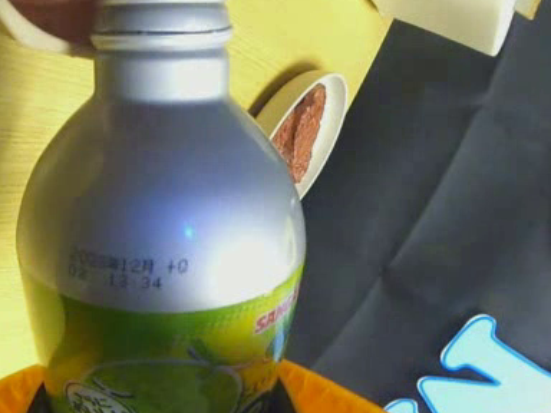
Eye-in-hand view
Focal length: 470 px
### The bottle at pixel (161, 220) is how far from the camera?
about 3.1 in

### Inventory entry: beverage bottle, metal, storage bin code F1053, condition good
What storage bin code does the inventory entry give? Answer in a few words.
Bin code F1053

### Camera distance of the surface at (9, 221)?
about 10.1 in

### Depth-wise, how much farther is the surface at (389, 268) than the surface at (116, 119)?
about 24.6 in

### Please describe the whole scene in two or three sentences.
A silver metal bottle with a green and yellow label fills the left side of the view, with orange parts showing at the bottom edge. Behind it are a light wood surface and a creased black covering, with a small white dish holding something reddish-brown. A pale blue shape with a darker blue outline is at the lower right.

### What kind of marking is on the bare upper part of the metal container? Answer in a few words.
Dark printed date and time code

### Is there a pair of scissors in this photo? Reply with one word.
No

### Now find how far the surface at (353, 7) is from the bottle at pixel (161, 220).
about 19.9 in

